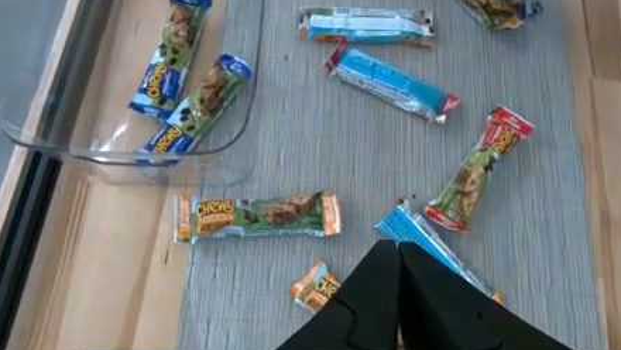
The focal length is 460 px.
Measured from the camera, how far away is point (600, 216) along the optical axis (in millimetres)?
405

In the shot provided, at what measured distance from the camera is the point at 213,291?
0.392 metres

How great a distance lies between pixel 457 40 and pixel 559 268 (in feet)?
0.845

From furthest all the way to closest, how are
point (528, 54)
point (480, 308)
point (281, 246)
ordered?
1. point (528, 54)
2. point (281, 246)
3. point (480, 308)

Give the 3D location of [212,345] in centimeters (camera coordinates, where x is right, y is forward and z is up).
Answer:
(-7.8, 37.6, -13.8)

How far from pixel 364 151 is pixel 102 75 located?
0.871 ft

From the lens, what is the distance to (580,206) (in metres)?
0.407

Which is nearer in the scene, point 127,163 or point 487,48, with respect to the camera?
point 127,163

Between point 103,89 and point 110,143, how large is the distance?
0.058 metres

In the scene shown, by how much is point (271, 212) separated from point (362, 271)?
31.6cm

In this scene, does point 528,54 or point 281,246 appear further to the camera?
point 528,54

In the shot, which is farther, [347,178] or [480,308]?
[347,178]

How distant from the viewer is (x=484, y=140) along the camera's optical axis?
0.423m

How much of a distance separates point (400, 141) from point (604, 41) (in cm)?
27.5

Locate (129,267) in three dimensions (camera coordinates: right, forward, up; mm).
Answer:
(-152, 402, -78)

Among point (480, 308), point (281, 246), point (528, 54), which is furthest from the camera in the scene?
point (528, 54)

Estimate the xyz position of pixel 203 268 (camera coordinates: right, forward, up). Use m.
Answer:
(-0.089, 0.398, -0.080)

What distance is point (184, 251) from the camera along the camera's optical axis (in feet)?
1.329

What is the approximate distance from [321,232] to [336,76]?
6.38 inches

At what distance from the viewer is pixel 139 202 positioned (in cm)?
42.2

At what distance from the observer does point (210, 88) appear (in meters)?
0.440

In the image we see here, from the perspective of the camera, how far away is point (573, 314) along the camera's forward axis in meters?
0.371

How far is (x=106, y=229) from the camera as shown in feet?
1.358
